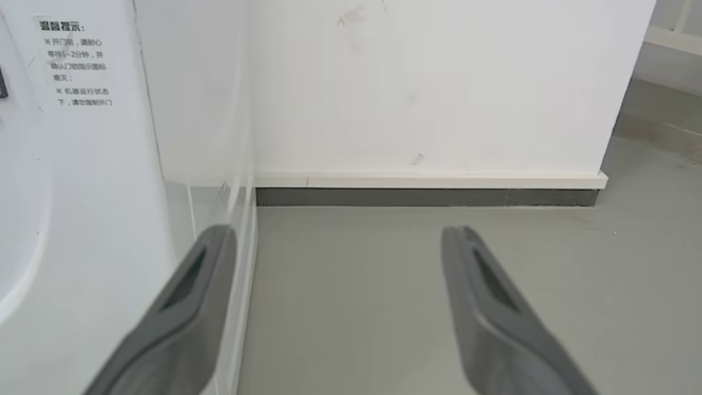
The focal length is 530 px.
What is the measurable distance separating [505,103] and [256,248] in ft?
1.717

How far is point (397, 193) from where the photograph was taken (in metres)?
1.067

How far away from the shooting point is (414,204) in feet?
3.570

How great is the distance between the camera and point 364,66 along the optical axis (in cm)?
92.6

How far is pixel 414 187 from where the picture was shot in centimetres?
105.5

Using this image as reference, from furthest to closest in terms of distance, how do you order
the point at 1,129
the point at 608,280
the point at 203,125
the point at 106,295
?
1. the point at 608,280
2. the point at 203,125
3. the point at 106,295
4. the point at 1,129

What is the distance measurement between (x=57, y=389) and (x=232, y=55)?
0.404 m

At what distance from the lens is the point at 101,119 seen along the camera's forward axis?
0.977 ft

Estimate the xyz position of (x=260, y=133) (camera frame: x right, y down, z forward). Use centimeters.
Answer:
(-17.4, -12.2, 99.1)

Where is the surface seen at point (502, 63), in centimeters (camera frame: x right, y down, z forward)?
(25.9, -23.3, 92.9)

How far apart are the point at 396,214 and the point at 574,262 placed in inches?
13.39

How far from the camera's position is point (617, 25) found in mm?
902

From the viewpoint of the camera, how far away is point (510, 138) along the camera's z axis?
1009 mm

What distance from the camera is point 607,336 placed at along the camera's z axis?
81.0 cm

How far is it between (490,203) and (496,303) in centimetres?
102.7

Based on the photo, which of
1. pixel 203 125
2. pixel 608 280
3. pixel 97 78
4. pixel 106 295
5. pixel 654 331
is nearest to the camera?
pixel 97 78

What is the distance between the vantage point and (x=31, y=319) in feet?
1.243

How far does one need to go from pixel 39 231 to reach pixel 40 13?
14.9cm

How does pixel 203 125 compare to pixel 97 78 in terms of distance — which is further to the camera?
pixel 203 125

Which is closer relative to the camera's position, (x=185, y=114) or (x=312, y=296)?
(x=185, y=114)

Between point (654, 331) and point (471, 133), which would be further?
point (471, 133)

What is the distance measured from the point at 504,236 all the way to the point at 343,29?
485 mm

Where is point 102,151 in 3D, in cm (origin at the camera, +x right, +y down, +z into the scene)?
(-14.9, -2.8, 30.8)
